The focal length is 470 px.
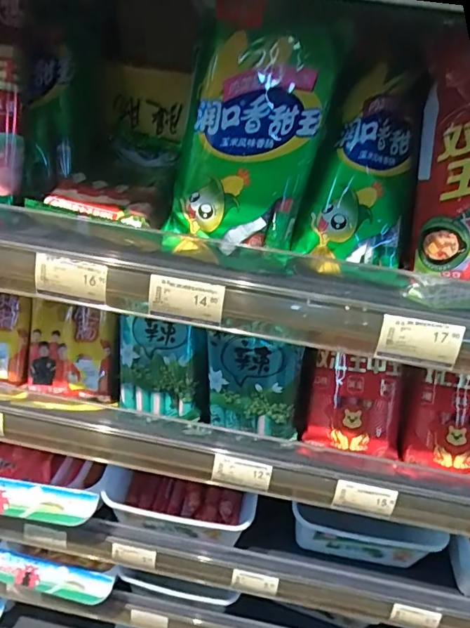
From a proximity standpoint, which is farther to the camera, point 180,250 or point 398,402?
point 398,402

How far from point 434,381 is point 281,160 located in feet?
1.007

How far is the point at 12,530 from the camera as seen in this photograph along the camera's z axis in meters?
0.731

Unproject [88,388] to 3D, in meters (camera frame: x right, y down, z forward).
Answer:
(-0.175, 0.089, 0.567)

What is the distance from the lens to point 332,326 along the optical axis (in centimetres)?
41.2

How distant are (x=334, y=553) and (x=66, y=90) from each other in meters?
0.686

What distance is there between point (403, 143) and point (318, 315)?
0.532 ft

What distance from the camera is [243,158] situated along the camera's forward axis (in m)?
0.377

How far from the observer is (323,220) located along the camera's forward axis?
0.389m

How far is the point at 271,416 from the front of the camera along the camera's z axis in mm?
511

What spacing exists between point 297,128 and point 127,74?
25.2cm

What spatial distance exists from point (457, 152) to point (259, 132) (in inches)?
5.89

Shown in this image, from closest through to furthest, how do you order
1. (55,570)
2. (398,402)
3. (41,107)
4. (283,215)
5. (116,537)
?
(283,215) < (41,107) < (398,402) < (116,537) < (55,570)

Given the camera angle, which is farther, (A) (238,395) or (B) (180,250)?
(A) (238,395)

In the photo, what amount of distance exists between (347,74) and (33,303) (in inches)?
16.49

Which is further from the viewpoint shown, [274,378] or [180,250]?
[274,378]

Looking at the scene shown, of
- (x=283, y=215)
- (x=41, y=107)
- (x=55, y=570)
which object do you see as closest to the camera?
(x=283, y=215)

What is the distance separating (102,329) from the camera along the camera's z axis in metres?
0.560

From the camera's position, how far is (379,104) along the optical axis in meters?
0.379

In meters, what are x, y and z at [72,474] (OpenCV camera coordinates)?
(-0.243, 0.240, 0.709)

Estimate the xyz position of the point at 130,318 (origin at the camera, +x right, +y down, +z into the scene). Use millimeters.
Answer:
(-116, 5, 529)

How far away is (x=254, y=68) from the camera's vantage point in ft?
1.164

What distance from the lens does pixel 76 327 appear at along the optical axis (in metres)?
0.562
